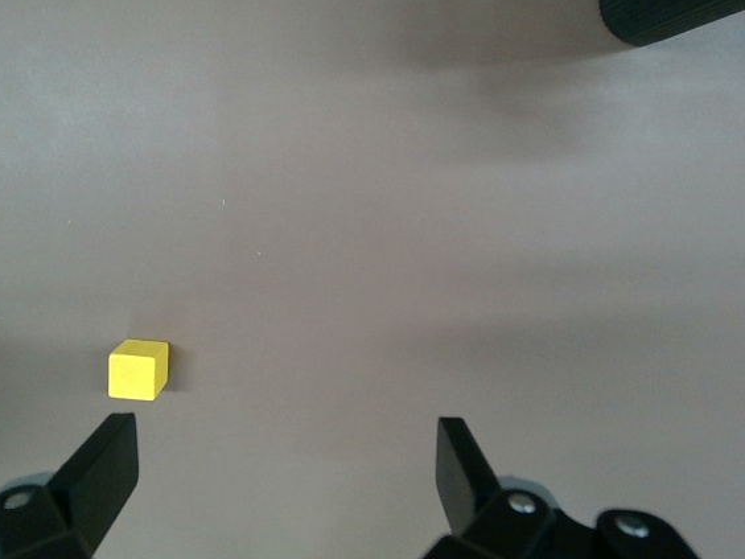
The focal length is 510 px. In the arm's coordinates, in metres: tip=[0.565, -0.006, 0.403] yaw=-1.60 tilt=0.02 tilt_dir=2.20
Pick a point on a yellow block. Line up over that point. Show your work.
Yellow block: pixel (139, 361)
Where the gripper would land: (317, 251)
Offset right in the image ~ -0.187 m
Offset up in the image ~ -0.108 m
Image right, in the arm's axes = (cos(yaw), sin(yaw)) = (cos(-1.60), sin(-1.60)) = (-0.029, -1.000)
Image up, in the arm's axes = (-sin(yaw), cos(yaw)) = (1.000, -0.029)
Move = offset right * image right + offset up * image up = -0.187 * (-0.029, -1.000) + (-0.108) * (1.000, -0.029) = (-0.103, 0.190) m
Goal = tip + move = (0.565, -0.006) + (-0.103, 0.190) = (0.462, 0.184) m
Distance to move = sqrt((-0.103)**2 + 0.190**2) = 0.216 m
Lined up already (within 0.02 m)? 0.216 >= 0.02, so no
